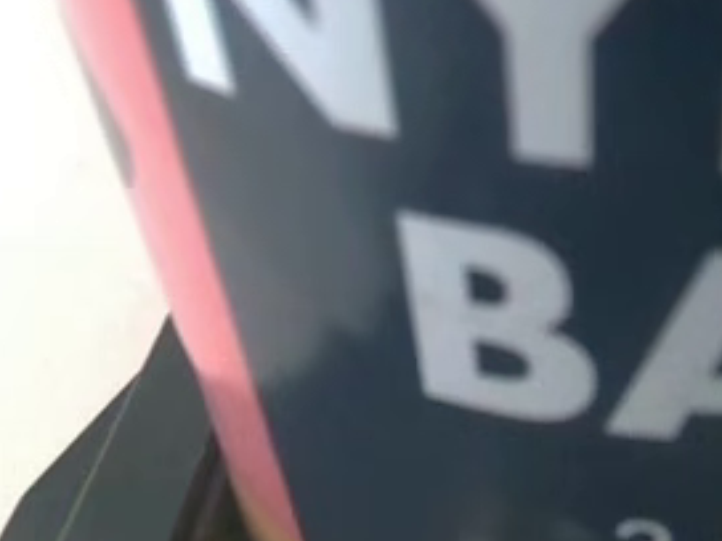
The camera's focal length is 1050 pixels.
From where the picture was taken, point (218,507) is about 6.4cm away.
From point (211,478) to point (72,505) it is 0.8cm.
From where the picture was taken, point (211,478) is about 6.5cm away.
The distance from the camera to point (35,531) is 6.4cm.
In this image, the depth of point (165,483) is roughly 6.4cm.
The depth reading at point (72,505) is 6.5cm.
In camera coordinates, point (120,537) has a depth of 6.2cm.
